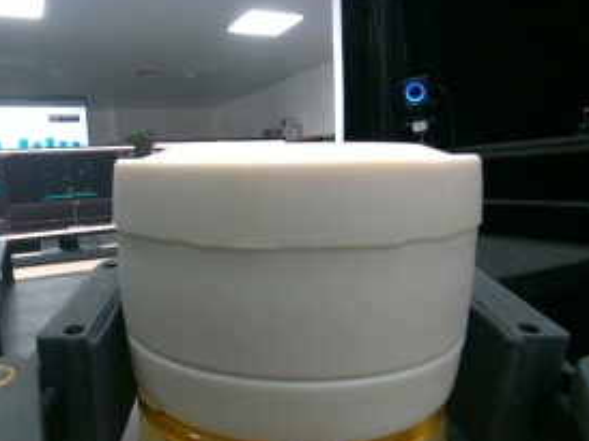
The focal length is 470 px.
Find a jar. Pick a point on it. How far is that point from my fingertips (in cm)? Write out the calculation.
Where the fingertips would meet: pixel (282, 281), depth ≈ 11.4 cm
Jar: pixel (293, 315), depth ≈ 6.1 cm
Ahead = object depth - fingertip depth = 6.1 - 11.4 = -5.3 cm
Right of the fingertips ≈ -0.3 cm
Down from the fingertips ≈ 0.1 cm
Distance = sqrt(ahead^2 + right^2 + down^2) = sqrt((-5.3)^2 + (-0.3)^2 + 0.1^2) = 5.3 cm
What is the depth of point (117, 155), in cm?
169.2
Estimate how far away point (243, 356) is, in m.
0.06
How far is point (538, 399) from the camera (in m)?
0.07
